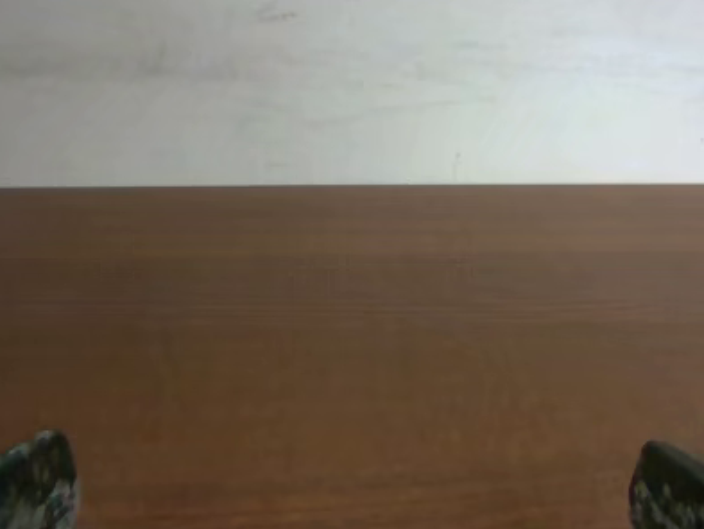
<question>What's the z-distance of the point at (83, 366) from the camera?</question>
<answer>376 mm</answer>
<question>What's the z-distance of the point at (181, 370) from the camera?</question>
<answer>372 mm</answer>
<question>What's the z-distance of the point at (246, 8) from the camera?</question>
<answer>535 mm</answer>
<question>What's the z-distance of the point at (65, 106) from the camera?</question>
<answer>574 mm</answer>
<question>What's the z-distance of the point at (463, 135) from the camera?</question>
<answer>601 mm</answer>
